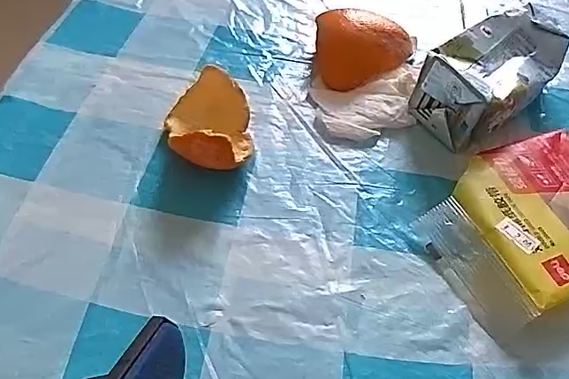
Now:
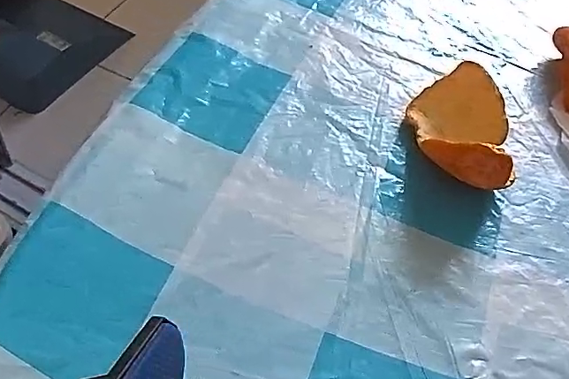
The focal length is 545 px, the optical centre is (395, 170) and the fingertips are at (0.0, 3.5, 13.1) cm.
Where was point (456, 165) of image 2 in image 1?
[192, 154]
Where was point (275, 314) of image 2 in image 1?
[53, 294]
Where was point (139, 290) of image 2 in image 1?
out of view
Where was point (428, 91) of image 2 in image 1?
[182, 99]
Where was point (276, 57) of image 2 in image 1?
[66, 101]
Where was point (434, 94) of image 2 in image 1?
[187, 101]
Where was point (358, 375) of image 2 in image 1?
[111, 332]
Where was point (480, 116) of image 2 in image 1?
[226, 110]
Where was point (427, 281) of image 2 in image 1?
[173, 253]
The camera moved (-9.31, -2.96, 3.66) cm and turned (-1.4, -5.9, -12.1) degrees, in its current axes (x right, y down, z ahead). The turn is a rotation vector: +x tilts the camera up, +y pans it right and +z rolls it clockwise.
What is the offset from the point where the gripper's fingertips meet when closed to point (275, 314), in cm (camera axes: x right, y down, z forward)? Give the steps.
Match in image 1: (53, 294)
Lens distortion: too large to triangulate
Depth ≈ 17.4 cm
Right of the camera ≈ -4.0 cm
Down from the camera ≈ 4.8 cm
From the fingertips = (right, down, depth) − fingertips = (-4.0, 4.8, 17.4) − (0.0, 3.5, 13.1) = (-4.0, 1.3, 4.3) cm
Is that point where the fingertips would close? no
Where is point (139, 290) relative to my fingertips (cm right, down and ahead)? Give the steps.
Match in image 1: out of view, so can't triangulate
Depth ≈ 16.3 cm
Right of the camera ≈ -8.5 cm
Down from the camera ≈ 4.0 cm
From the fingertips = (right, down, depth) − fingertips = (-8.5, 4.0, 16.3) − (0.0, 3.5, 13.1) = (-8.5, 0.5, 3.2) cm
Is that point where the fingertips would close? no
